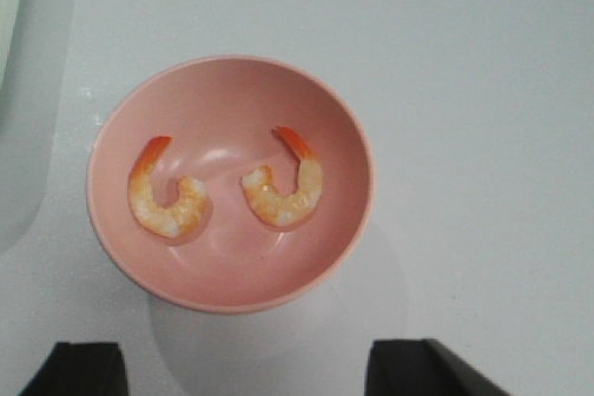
Q: Does the pink bowl have a width larger than 0.3 metres?
A: No.
Q: What's the z-distance of the shrimp at (175, 220) from the camera?
A: 0.311 metres.
Q: Tell me the distance from the camera to the pink bowl.
A: 0.316 metres.
